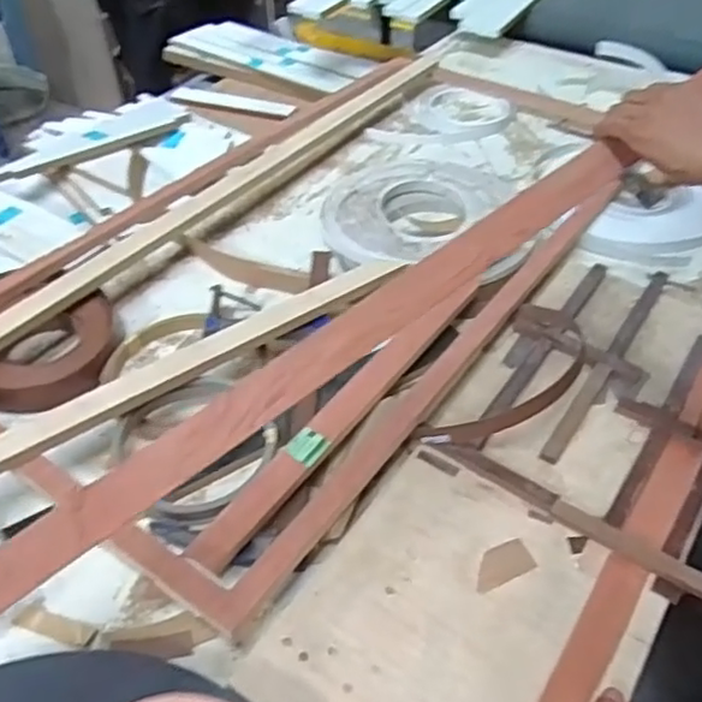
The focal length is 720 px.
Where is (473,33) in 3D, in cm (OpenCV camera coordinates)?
(27.2, -70.9, 160.6)

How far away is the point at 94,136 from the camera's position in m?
1.606

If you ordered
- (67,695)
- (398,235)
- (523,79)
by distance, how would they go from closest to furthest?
(67,695), (398,235), (523,79)

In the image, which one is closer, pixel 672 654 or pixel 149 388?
pixel 149 388

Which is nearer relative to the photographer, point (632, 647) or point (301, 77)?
point (632, 647)

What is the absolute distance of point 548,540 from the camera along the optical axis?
2.452 ft

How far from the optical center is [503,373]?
2.949ft

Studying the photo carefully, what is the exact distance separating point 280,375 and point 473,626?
32.4 centimetres

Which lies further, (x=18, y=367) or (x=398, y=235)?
(x=398, y=235)

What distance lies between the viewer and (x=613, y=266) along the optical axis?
107.7 cm

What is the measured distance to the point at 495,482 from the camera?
30.99 inches

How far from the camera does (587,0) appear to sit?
6.066ft

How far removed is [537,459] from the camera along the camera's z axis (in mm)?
818

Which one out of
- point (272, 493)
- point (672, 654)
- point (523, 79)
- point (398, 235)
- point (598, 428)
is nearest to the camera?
point (272, 493)

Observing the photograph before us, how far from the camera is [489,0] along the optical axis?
1.716 m

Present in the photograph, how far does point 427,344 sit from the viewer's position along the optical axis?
92.2cm

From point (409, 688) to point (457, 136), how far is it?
3.416 feet

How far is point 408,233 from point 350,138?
12.87 inches

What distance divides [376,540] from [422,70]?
1110 mm

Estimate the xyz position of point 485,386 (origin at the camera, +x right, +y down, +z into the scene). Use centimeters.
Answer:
(16.5, 4.4, 88.5)

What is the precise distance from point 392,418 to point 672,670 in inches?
31.74

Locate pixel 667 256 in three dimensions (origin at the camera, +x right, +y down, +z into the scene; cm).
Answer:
(48.5, -14.5, 110.3)

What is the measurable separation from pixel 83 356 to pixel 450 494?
0.502m
